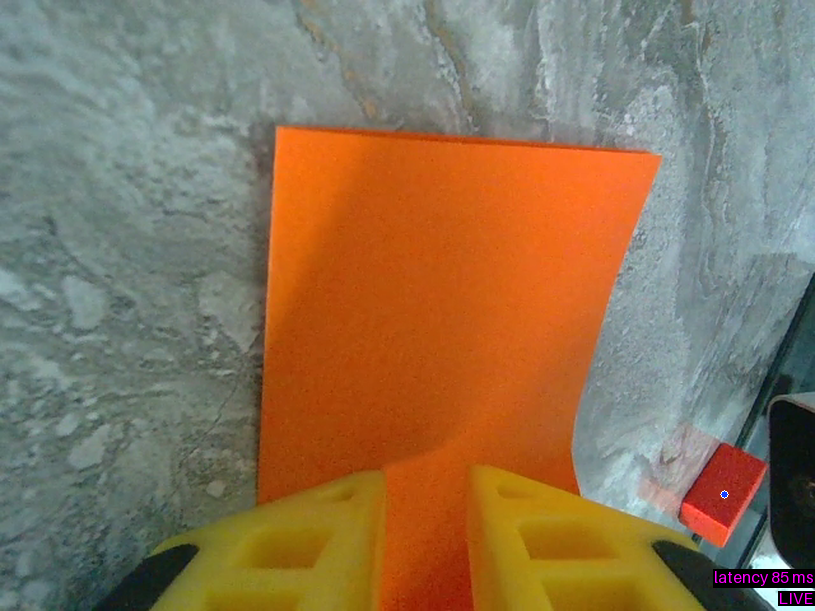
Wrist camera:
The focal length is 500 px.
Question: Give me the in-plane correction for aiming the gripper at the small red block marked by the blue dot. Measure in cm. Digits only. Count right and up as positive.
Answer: [20.3, -18.3]

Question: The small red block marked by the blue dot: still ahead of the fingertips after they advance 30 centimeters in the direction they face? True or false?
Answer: False.

